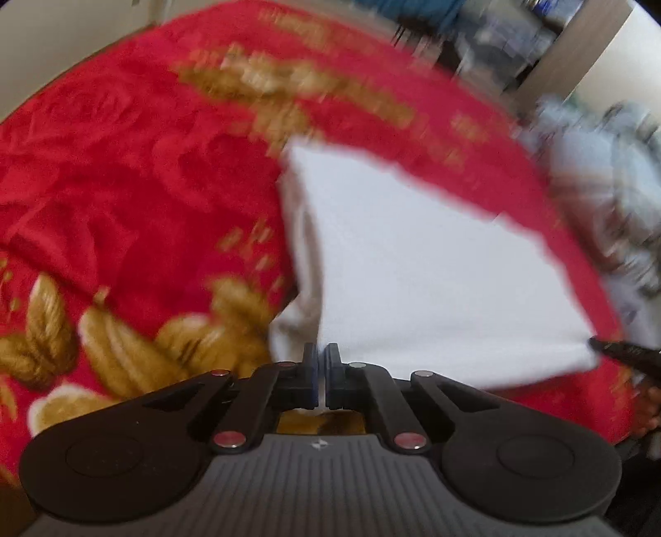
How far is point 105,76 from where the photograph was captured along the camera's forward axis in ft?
0.977

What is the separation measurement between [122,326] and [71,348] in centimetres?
4.3

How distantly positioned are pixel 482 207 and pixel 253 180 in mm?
416

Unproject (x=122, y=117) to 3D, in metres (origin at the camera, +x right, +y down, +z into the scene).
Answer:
(-0.234, -0.186, 0.268)

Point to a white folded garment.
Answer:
[413,269]

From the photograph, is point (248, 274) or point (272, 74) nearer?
point (248, 274)

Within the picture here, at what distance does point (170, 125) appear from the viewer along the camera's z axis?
29.0 cm

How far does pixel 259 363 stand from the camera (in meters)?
0.205

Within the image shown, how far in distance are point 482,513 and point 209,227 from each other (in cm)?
25.2

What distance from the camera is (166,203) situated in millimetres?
236

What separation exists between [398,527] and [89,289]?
223mm

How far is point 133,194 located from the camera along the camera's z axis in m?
0.225

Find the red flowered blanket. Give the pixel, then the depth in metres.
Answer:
[123, 186], 0.225 metres

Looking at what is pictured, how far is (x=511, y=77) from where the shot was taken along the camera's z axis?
1.649 meters

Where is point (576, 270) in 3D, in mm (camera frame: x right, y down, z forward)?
(704, -15, 640)

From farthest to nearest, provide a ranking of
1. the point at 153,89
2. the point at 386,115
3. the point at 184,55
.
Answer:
1. the point at 386,115
2. the point at 184,55
3. the point at 153,89

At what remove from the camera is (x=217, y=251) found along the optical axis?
233 mm

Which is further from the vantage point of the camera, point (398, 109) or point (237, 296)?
point (398, 109)

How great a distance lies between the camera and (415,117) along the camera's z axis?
63.4 centimetres
